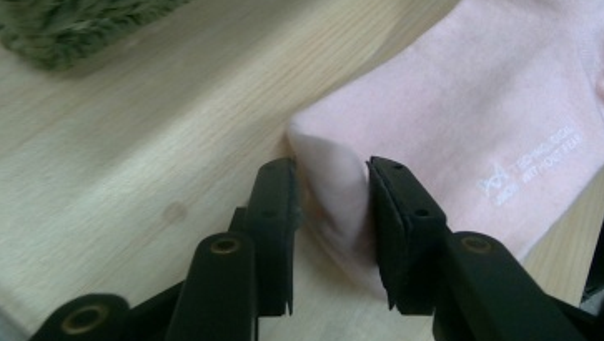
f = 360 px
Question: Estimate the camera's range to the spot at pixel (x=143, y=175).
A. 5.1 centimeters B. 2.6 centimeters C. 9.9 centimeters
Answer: C.

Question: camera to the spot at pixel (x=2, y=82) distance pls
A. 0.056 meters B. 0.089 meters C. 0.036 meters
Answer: B.

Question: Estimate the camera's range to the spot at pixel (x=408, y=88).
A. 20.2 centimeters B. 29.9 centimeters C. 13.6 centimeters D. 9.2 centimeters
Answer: C.

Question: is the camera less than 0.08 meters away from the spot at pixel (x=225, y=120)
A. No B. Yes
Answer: A.

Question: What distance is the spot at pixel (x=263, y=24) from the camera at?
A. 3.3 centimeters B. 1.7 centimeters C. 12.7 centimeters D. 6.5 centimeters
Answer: C.

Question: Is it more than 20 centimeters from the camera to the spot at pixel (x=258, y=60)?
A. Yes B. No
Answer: B.

